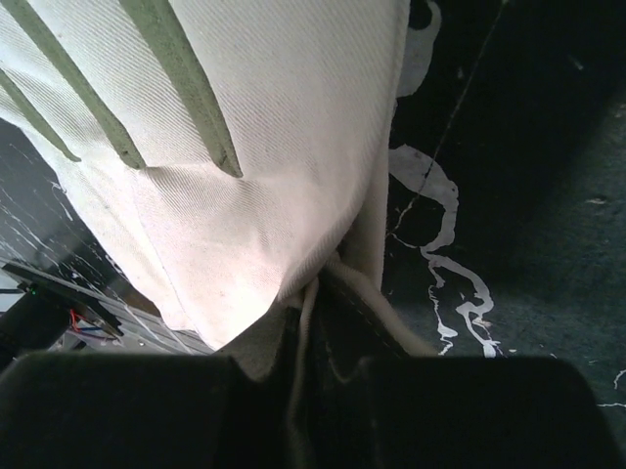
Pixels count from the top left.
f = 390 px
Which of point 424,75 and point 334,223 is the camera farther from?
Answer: Point 334,223.
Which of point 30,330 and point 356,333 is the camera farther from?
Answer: Point 30,330.
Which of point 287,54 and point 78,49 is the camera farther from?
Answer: Point 78,49.
